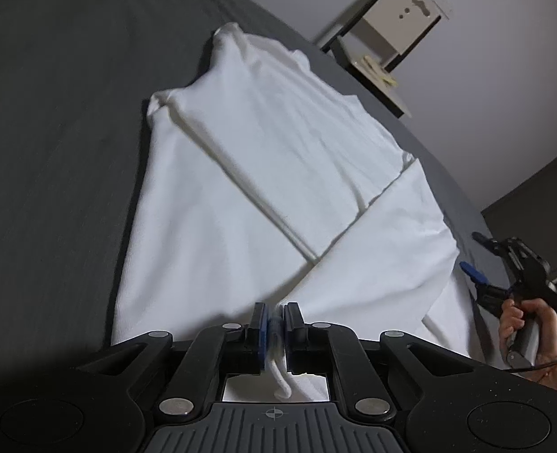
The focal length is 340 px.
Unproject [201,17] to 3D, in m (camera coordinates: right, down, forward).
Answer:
(-0.087, -0.239, 0.329)

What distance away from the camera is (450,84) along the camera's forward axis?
1.677 meters

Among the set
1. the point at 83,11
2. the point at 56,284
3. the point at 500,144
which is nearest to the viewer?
the point at 56,284

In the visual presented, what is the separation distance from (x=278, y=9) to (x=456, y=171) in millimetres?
1620

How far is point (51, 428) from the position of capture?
4.7 centimetres

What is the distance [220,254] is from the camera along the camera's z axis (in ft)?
0.591

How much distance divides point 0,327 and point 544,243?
2855mm

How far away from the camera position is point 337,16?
1.432 metres

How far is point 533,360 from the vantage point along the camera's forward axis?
12.58 inches

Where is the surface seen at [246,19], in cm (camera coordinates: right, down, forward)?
(-4.4, -29.5, 41.7)

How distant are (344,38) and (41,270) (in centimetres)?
169.6

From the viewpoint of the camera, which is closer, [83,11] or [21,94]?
[21,94]

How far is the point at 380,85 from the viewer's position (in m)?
1.322

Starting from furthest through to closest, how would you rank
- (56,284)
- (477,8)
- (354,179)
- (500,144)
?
(500,144)
(477,8)
(354,179)
(56,284)

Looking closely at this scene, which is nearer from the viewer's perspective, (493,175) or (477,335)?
(477,335)

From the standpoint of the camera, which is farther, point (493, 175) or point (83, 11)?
point (493, 175)

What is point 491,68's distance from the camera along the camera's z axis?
1.567m

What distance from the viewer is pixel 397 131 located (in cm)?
60.6

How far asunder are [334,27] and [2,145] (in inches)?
67.26

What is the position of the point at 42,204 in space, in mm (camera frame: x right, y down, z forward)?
(-105, -10, 125)

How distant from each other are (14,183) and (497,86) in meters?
2.292

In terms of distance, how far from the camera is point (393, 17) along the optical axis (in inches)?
53.32

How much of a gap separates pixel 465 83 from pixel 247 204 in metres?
2.011
